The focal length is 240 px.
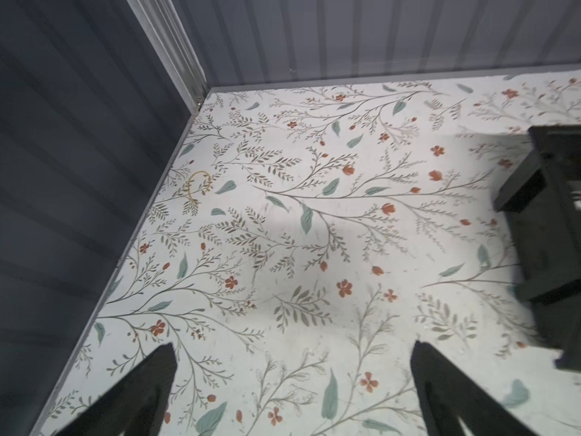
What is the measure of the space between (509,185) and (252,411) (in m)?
0.31

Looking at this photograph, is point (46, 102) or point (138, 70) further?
point (138, 70)

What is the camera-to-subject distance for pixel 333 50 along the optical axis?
41.3 cm

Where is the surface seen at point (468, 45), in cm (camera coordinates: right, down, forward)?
(27.4, -24.8, 37.3)

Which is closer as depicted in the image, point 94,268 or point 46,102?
point 46,102

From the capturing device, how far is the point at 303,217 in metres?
0.30

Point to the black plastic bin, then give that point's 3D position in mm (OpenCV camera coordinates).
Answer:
(555, 233), at (203, 11, 186)

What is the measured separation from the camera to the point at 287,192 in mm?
326

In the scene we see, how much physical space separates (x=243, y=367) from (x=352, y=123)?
12.85 inches

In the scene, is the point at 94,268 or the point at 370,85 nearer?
the point at 94,268

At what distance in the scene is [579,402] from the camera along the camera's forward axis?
18.2cm

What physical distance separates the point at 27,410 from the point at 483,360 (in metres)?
0.47

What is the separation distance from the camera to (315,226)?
29.3 centimetres

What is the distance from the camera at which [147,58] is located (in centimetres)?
39.9

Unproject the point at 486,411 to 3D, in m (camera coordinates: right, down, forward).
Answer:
(0.051, 0.047, 0.063)

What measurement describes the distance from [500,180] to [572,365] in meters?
0.18

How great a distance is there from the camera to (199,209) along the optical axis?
0.34 metres

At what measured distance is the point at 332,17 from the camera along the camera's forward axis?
0.38 metres
